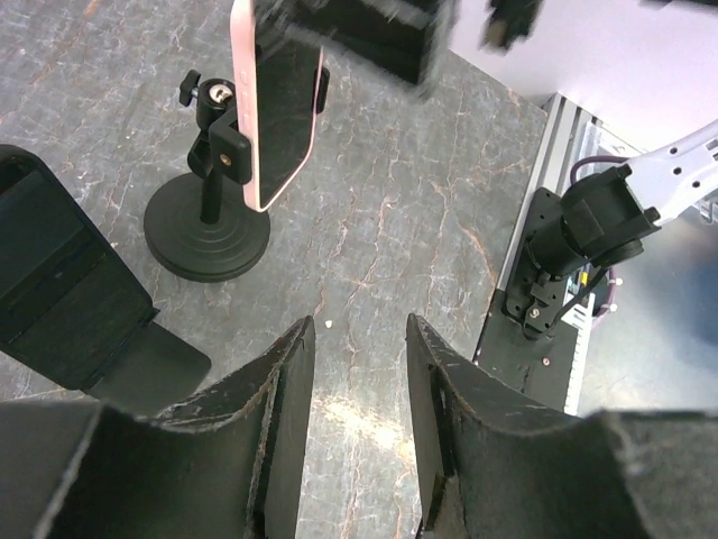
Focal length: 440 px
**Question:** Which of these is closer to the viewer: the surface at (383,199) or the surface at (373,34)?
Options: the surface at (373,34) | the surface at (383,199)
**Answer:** the surface at (373,34)

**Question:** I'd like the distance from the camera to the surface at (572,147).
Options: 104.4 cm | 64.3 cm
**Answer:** 64.3 cm

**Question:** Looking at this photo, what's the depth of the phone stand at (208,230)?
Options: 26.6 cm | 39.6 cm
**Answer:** 39.6 cm

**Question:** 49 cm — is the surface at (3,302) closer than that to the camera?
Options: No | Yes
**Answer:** Yes

